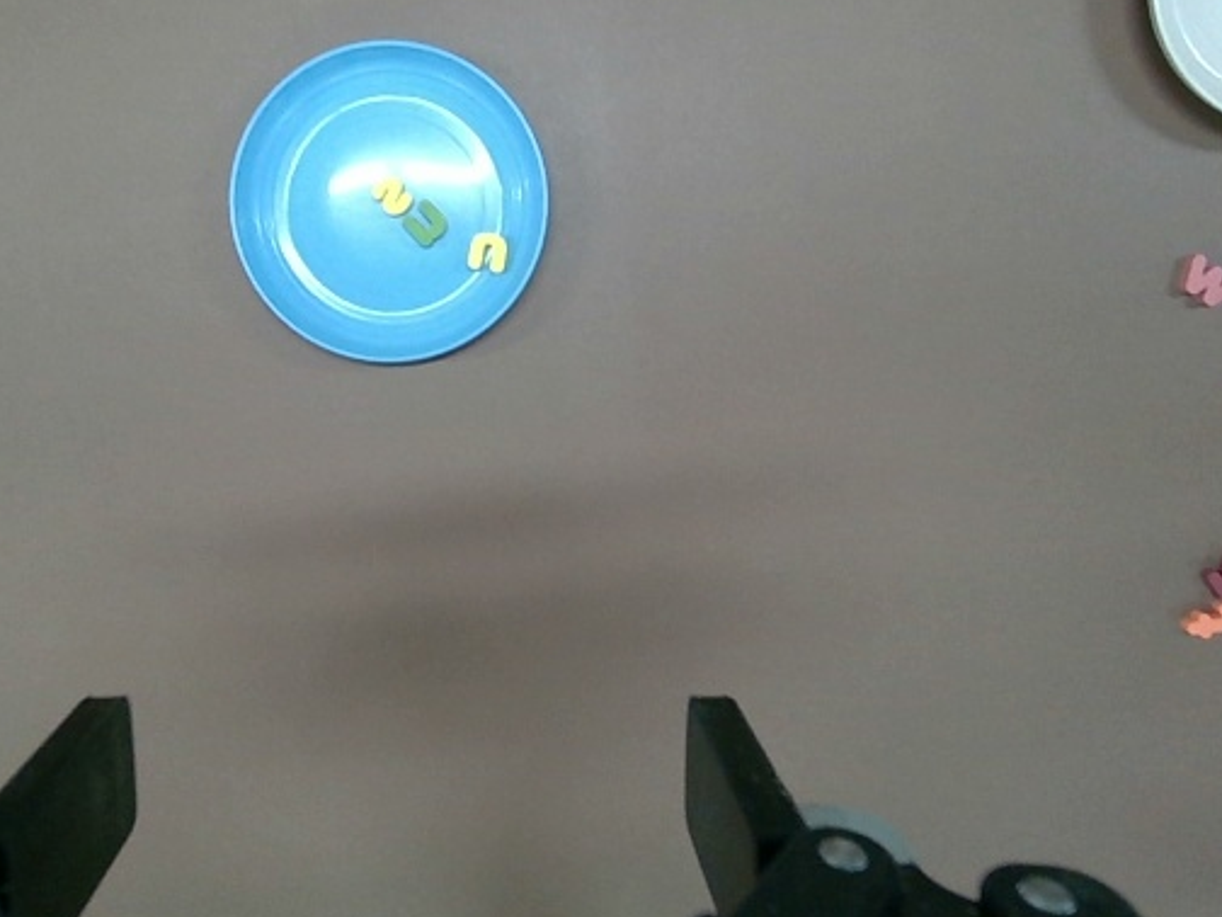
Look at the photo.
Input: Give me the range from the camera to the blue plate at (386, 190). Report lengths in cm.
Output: 59.2 centimetres
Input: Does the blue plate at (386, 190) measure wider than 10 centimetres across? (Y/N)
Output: Y
